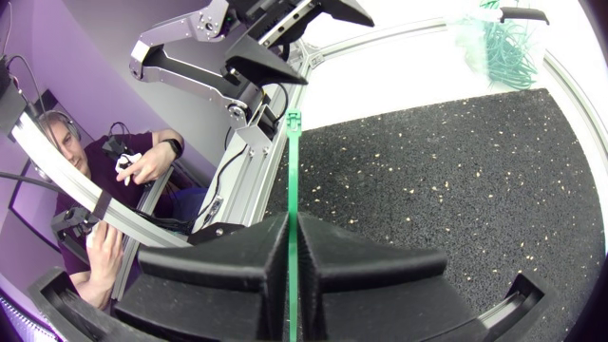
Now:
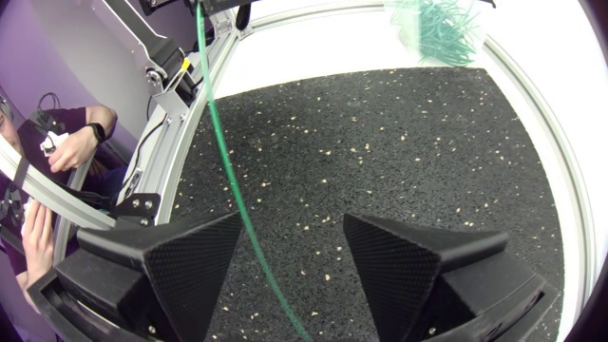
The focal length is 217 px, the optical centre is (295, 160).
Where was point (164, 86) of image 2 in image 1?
[247, 121]
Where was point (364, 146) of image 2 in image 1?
[444, 184]
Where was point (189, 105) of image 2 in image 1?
[272, 139]
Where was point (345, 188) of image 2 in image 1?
[426, 226]
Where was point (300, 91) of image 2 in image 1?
[382, 127]
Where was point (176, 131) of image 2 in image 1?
[260, 164]
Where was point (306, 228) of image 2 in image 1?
hidden
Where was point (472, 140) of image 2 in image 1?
[538, 171]
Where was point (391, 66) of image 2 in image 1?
[464, 96]
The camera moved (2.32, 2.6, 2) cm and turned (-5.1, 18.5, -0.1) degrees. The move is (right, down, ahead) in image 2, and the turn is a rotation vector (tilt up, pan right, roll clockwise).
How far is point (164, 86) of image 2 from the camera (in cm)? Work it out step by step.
Same point in image 1: (247, 121)
Lens distortion: too large to triangulate
Depth by eye ≈ 32.8 cm
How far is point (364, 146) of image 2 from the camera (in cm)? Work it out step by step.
Same point in image 1: (444, 184)
Lens distortion: too large to triangulate
Depth by eye ≈ 26.4 cm
